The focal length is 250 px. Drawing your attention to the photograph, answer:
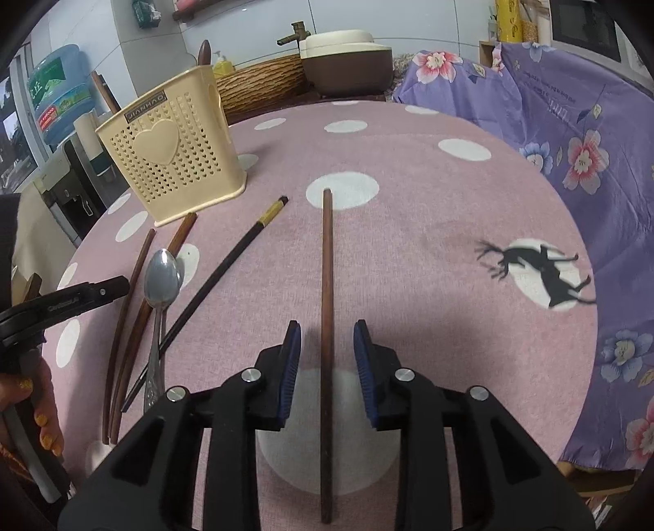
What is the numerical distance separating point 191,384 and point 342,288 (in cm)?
11.8

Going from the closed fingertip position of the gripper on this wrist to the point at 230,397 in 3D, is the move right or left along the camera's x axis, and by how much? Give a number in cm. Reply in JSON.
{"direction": "left", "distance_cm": 3.1}

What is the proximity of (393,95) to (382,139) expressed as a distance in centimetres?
35.4

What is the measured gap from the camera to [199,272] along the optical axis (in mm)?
196

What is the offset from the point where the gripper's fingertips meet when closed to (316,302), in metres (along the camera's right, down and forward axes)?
(-0.007, -0.012, 0.027)

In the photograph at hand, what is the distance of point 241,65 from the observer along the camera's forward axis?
798 millimetres

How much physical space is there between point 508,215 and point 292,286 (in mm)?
191

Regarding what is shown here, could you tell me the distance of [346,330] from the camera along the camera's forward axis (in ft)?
0.460

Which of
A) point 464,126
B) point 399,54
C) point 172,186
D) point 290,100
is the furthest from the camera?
point 399,54

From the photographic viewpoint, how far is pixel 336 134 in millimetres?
346

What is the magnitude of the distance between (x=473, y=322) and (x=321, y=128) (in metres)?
0.372

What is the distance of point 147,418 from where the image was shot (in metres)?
0.050

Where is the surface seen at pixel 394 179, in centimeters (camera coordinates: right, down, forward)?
(6.8, -8.5, 23.5)

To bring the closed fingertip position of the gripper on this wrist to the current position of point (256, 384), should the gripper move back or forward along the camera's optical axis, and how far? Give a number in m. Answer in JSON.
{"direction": "back", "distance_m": 0.055}

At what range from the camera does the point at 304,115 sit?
0.463m

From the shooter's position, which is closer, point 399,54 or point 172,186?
point 172,186

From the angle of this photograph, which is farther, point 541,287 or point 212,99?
point 212,99

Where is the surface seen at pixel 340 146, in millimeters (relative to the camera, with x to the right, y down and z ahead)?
(18, -156, 310)

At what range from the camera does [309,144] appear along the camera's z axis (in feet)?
1.097

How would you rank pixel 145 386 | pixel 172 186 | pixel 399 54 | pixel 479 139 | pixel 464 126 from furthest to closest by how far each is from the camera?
pixel 399 54, pixel 464 126, pixel 479 139, pixel 172 186, pixel 145 386

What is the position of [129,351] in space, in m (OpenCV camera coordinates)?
(-0.158, 0.070, 0.146)

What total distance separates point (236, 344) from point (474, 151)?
33.5 cm

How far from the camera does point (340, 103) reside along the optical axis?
488 mm

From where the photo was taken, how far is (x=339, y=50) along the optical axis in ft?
1.380

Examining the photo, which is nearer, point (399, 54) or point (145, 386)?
point (145, 386)

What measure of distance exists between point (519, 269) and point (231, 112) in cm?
80.9

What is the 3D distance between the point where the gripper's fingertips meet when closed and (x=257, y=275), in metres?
0.078
